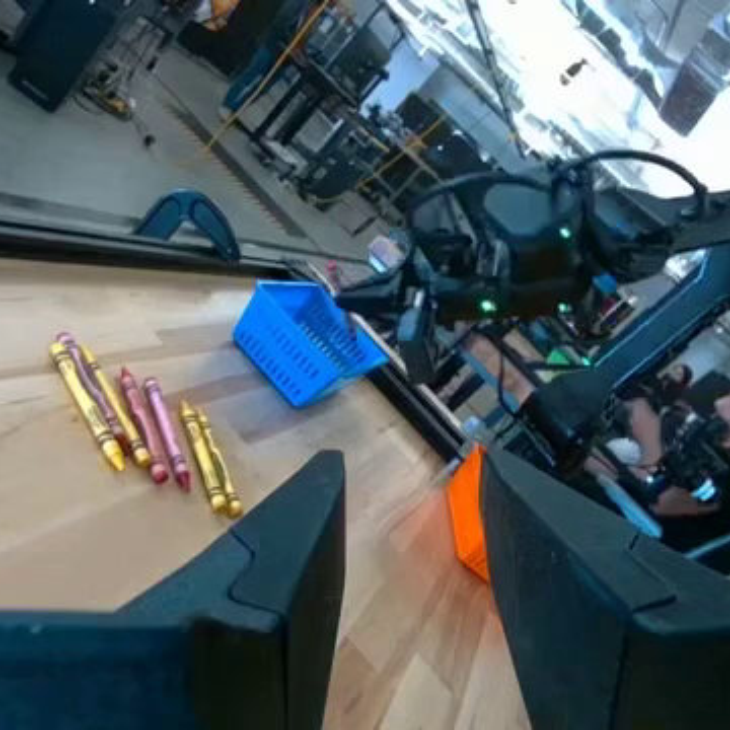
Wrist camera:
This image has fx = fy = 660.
Which side of the red crayon at (138, 408) is its near side to the gripper, right or left, as the camera sees it? Right.
If a plan requires the red crayon at (138, 408) to be left of the gripper in the camera view, is that requirement met? Yes.
